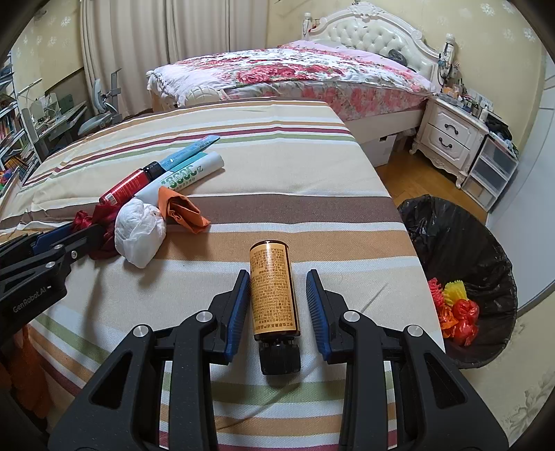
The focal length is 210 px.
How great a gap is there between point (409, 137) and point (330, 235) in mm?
1780

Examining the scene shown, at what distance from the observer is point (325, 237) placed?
0.14 m

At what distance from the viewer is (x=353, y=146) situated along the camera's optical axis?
22.5 centimetres

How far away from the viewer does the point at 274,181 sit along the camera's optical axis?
7.21 inches

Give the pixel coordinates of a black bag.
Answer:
(461, 264)

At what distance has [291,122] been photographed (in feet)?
0.86

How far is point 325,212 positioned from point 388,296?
7.7 cm

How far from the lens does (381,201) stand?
0.550 feet

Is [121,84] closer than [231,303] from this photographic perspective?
No

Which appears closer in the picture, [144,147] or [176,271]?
[176,271]

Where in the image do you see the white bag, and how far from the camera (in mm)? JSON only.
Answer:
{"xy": [139, 231], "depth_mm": 113}

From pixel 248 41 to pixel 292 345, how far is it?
329.5 centimetres

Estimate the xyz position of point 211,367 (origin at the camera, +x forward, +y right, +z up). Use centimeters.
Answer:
(9.0, -3.5, -7.6)

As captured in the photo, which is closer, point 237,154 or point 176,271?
point 176,271

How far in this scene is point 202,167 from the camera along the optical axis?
0.18 metres

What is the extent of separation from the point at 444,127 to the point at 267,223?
169.7 centimetres

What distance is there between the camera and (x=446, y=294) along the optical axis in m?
0.26

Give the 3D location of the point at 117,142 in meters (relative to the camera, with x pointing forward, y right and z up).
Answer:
(0.267, -0.273, 0.138)

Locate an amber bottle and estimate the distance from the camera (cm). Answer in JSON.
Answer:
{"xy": [274, 288], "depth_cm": 10.1}

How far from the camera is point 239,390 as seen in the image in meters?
0.08
